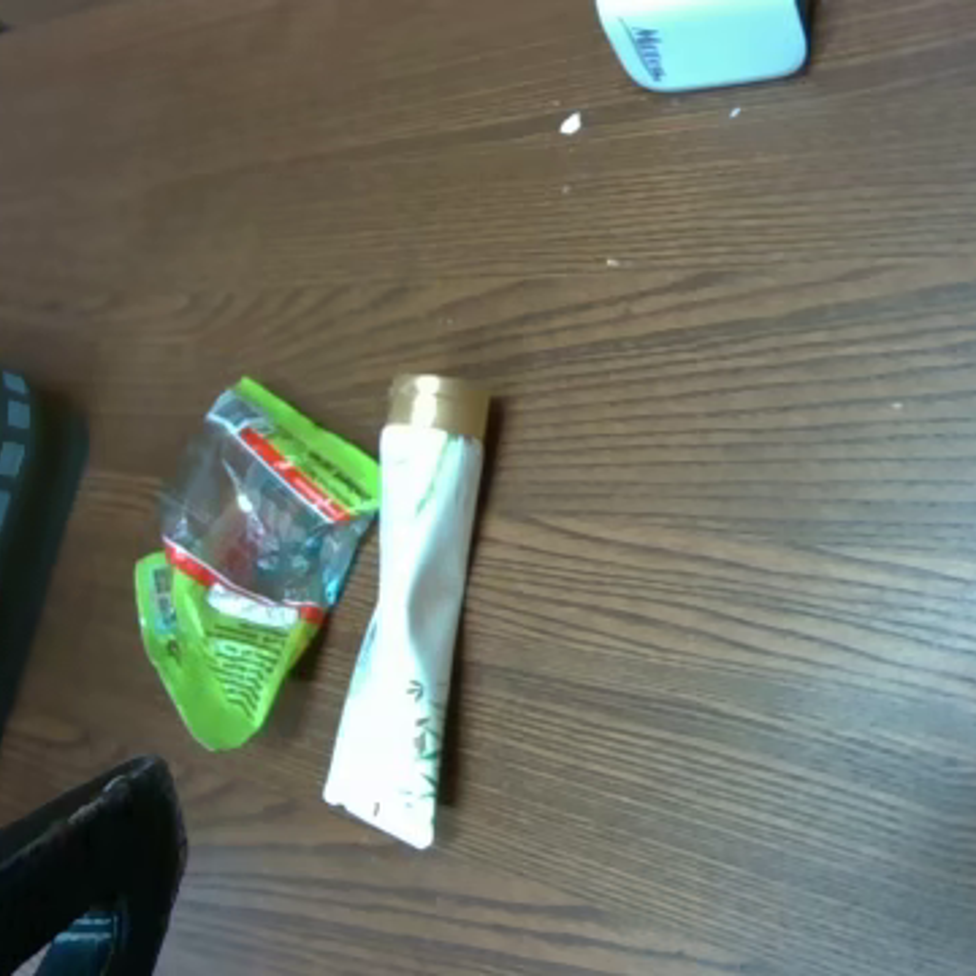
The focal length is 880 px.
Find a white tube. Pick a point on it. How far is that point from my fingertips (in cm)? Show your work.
Where the fingertips would meet: at (600, 807), depth ≈ 9.5 cm
White tube: at (383, 776), depth ≈ 40.1 cm
Ahead = object depth - fingertip depth = 40.1 - 9.5 = 30.6 cm
Right of the fingertips ≈ -10.0 cm
Down from the fingertips ≈ 9.9 cm
Total distance = √(ahead² + right² + down²) = √(30.6² + (-10.0)² + 9.9²) = 33.7 cm
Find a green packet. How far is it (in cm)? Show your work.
Position in the image: (269, 502)
Edges: (166, 688), (319, 426)
Size in pixels = √((319 - 166)² + (688 - 426)²) = 303 px
True size ≈ 15.7 cm
Distance from the camera = focal length × true size / size in pixels = 880 × 15.7 / 303 = 45.6 cm
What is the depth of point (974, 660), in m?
0.323
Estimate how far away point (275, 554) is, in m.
0.455
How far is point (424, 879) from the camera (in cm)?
41.1
